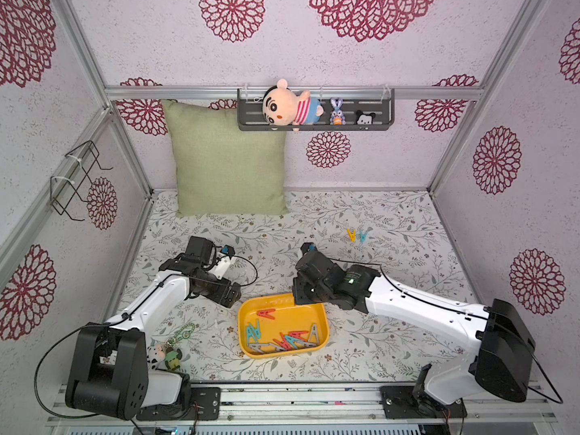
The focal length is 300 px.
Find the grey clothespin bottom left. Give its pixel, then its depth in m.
(255, 346), 0.836 m
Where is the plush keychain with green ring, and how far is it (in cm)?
(173, 355), 82.0 cm
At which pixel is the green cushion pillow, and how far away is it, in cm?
(249, 164), 100.1 cm
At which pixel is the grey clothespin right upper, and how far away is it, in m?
(314, 326), 0.871 m
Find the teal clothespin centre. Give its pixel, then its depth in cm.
(291, 341), 84.5 cm
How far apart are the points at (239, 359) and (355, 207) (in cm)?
69.6
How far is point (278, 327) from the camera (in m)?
0.882
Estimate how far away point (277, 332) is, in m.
0.874
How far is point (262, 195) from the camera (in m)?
1.057
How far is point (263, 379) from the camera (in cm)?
79.5
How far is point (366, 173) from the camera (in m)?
1.245
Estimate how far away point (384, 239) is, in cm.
109.2
